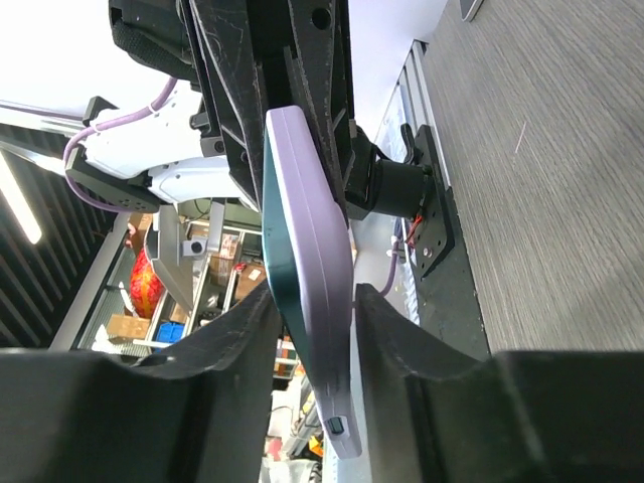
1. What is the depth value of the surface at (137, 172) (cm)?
Approximately 43.7 cm.
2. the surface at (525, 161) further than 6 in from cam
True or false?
true
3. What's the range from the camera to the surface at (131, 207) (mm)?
Maybe 484 mm.
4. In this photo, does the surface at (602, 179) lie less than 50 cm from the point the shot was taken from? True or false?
true
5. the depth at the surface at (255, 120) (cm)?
Estimated at 13.9 cm.
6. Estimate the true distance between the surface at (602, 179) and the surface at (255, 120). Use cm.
I'd say 19.9 cm.
